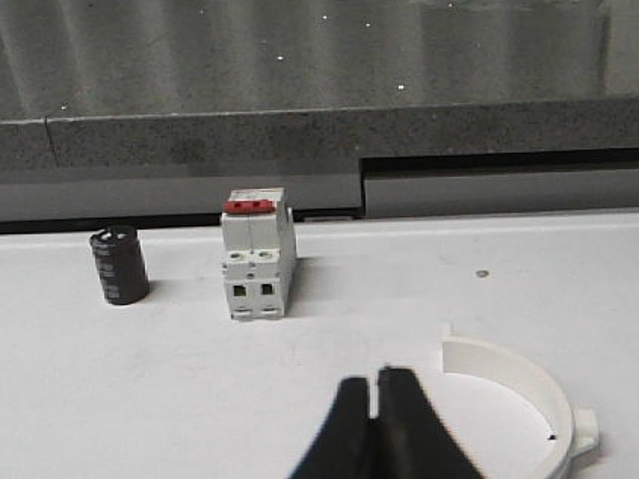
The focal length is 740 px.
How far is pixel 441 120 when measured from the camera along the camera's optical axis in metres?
0.536

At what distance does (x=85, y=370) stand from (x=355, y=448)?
39.7 centimetres

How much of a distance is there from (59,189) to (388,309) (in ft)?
0.982

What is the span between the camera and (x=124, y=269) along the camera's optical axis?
1.662ft

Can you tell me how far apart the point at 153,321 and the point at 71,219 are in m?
0.178

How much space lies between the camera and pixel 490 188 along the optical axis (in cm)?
58.0

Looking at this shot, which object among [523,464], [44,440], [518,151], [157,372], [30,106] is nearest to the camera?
[523,464]

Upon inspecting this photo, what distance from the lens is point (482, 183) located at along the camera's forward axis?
0.578 metres

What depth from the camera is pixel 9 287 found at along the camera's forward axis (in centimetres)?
55.4

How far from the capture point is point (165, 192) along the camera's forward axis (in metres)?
0.605

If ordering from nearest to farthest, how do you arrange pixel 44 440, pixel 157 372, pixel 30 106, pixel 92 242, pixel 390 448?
pixel 390 448, pixel 44 440, pixel 157 372, pixel 92 242, pixel 30 106

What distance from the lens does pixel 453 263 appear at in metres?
0.524

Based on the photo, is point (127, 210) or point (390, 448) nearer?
point (390, 448)

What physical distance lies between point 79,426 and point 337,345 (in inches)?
5.87

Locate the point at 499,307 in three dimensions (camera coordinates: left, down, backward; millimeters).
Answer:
(-115, 44, -472)

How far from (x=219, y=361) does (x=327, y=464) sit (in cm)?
37.2

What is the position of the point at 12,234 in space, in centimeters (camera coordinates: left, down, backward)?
(25.0, -0.4, -63.2)

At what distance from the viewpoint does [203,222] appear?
2.025 ft

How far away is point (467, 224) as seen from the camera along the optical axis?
576 millimetres

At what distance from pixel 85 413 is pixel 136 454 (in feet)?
0.166

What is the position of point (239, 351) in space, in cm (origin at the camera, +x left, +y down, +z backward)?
(4.8, 6.8, -45.7)

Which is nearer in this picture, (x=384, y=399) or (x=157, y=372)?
(x=384, y=399)

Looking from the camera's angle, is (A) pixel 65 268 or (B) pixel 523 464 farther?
(A) pixel 65 268
